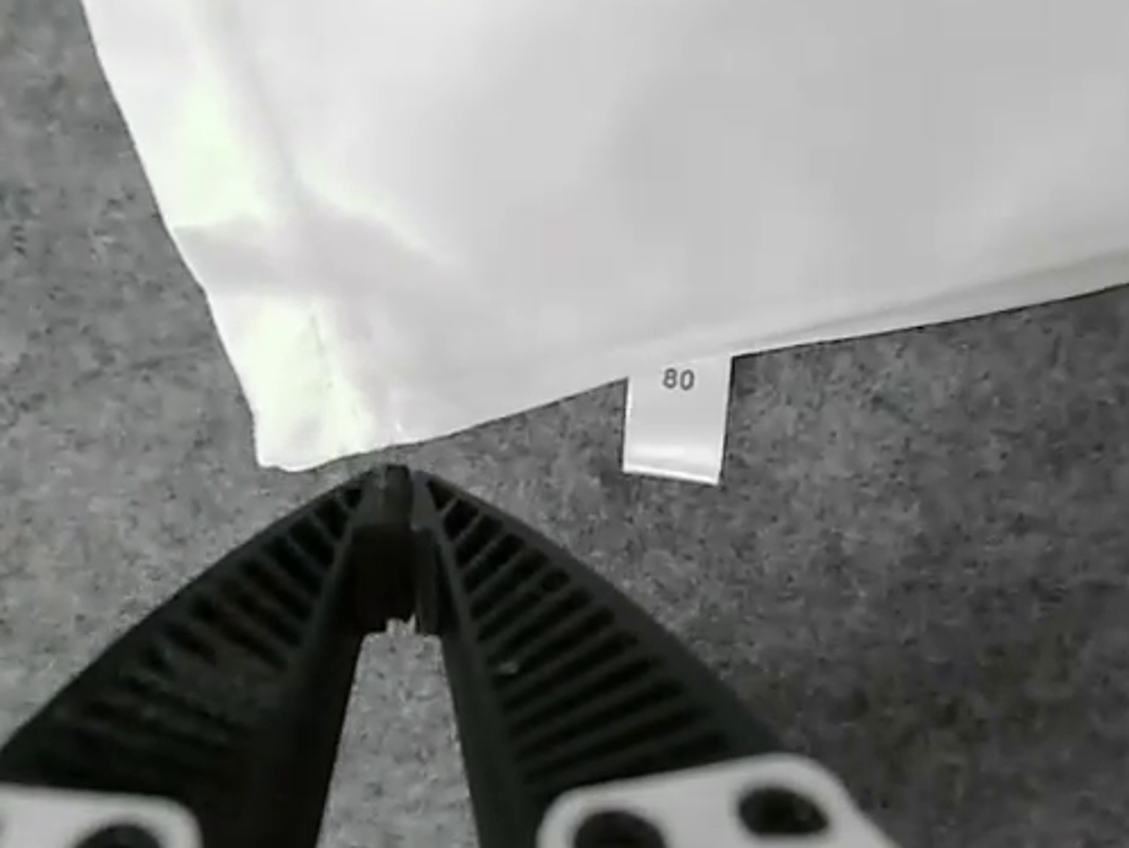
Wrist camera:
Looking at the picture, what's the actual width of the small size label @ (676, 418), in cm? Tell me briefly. The small size label @ (676, 418) is roughly 1.5cm across.
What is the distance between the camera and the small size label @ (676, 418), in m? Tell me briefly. Seen from the camera, the small size label @ (676, 418) lies at a depth of 0.157m.
